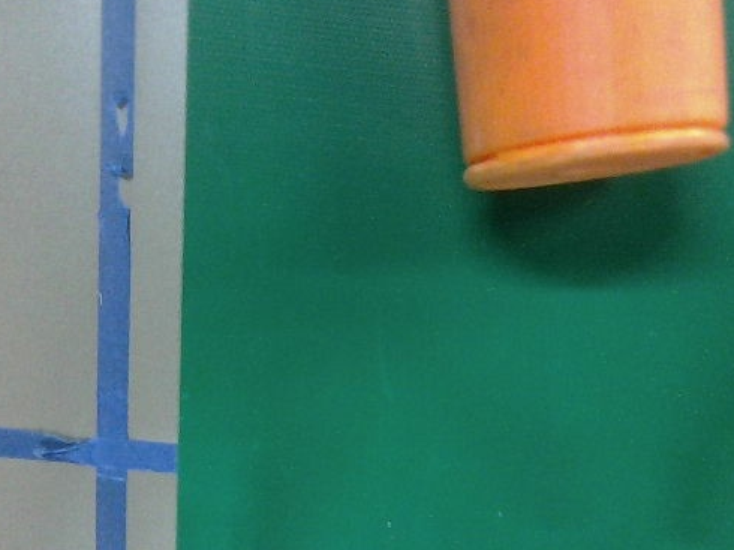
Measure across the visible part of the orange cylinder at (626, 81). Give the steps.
True size ≈ 4.5 cm
Endpoints: (458, 90), (725, 76)
Size in pixels = √((725 - 458)² + (90 - 76)²) = 267 px
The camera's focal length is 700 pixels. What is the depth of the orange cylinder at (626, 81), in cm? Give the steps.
Depth = focal length × true size / size in pixels = 700 × 4.5 / 267 = 11.8 cm
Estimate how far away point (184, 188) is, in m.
0.14
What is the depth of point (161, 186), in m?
0.21
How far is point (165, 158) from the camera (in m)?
0.21
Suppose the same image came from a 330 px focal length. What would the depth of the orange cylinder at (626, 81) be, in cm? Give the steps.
Depth = focal length × true size / size in pixels = 330 × 4.5 / 267 = 5.6 cm
